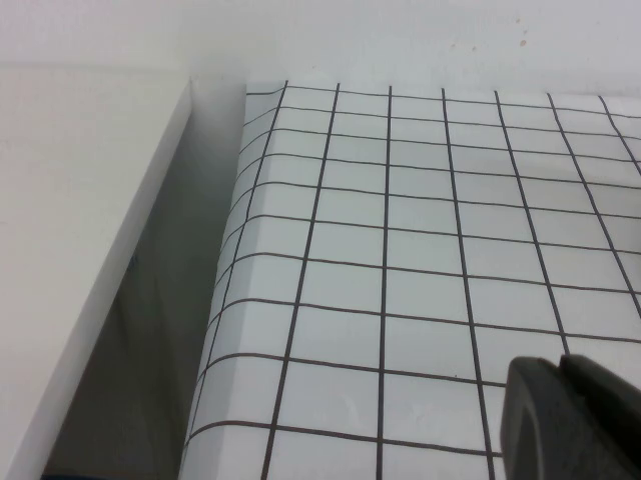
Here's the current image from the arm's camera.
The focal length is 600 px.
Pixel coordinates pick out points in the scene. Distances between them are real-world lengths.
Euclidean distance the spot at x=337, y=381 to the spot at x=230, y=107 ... 35.8 centimeters
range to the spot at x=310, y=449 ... 27.8 centimeters
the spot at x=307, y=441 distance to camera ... 28.1 centimeters
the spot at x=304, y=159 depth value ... 46.7 centimeters
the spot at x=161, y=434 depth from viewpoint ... 77.1 centimeters
